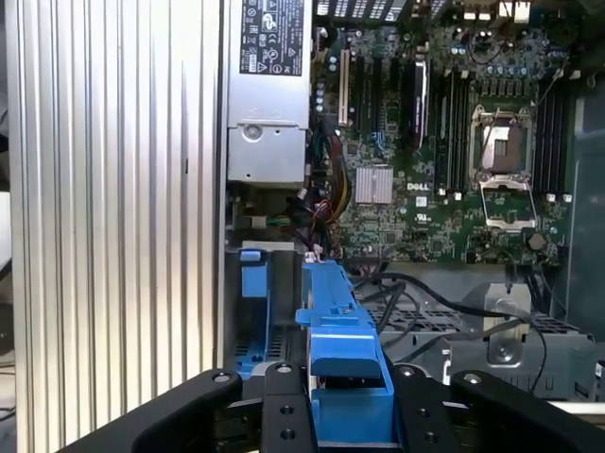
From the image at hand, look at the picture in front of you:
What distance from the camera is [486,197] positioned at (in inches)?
18.13

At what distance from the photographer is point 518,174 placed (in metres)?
0.457

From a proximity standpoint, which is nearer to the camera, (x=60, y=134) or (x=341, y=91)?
(x=341, y=91)

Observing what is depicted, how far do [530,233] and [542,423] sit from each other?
0.449m

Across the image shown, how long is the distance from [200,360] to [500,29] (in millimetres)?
560

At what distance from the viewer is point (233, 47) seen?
302 mm

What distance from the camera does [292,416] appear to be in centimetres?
8.5

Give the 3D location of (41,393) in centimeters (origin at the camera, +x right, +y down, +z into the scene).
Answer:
(-34.8, 21.5, 49.3)

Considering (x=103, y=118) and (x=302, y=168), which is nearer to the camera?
(x=302, y=168)

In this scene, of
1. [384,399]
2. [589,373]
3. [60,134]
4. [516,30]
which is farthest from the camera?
[60,134]

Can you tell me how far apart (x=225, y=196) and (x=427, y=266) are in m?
0.287

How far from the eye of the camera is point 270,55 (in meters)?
0.303

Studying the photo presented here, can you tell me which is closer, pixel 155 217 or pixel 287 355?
pixel 287 355

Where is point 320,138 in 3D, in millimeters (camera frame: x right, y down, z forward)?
(21, -105, 419)

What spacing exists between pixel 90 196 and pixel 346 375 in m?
0.490

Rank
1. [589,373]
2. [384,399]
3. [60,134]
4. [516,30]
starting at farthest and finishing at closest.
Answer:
[60,134] > [516,30] > [589,373] > [384,399]

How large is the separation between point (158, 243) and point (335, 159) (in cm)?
26.0

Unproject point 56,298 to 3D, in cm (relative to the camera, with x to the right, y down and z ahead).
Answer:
(-32.4, 8.8, 48.9)

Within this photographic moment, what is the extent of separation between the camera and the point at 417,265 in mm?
475

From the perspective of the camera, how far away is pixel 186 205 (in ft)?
1.600

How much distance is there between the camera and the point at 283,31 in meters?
0.302

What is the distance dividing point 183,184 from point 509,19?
0.438m

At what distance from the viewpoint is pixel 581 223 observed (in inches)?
17.59
